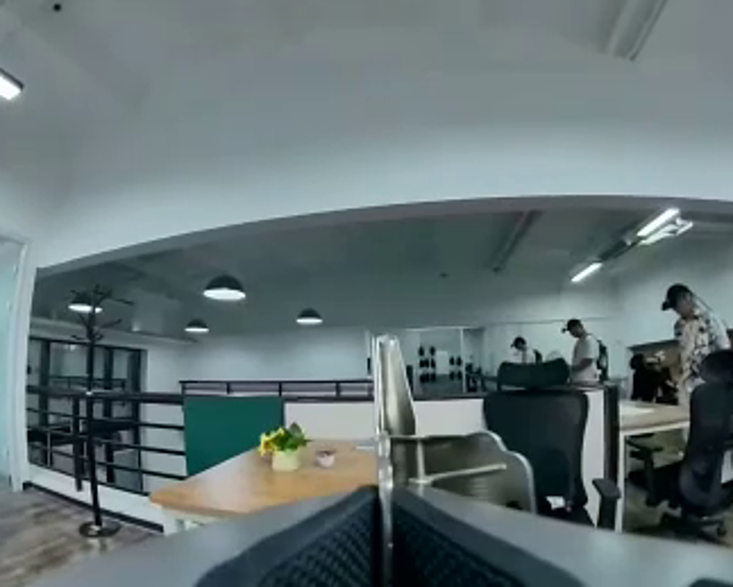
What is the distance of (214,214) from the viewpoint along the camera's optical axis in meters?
2.33

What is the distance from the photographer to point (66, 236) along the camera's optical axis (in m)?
2.66

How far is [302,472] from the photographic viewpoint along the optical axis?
1173mm

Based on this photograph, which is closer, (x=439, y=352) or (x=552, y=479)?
(x=552, y=479)

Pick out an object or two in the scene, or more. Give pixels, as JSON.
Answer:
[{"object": "utensil", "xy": [391, 397]}]

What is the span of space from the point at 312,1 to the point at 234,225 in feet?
5.99

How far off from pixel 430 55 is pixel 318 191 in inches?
54.14

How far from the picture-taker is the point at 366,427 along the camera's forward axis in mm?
1748

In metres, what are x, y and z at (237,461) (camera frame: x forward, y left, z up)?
(1.305, 0.553, -0.709)

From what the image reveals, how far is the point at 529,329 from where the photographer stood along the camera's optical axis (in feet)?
17.68

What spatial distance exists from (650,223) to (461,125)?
11.151ft

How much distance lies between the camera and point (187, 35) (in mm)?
2309

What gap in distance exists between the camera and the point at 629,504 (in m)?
1.76

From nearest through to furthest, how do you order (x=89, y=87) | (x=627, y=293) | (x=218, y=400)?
(x=218, y=400)
(x=89, y=87)
(x=627, y=293)

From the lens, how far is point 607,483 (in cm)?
108.7

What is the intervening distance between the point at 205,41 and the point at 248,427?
10.045 feet

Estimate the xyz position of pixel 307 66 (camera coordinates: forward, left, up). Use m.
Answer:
(2.483, 0.475, 1.835)

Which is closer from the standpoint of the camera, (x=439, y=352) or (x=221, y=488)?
(x=221, y=488)
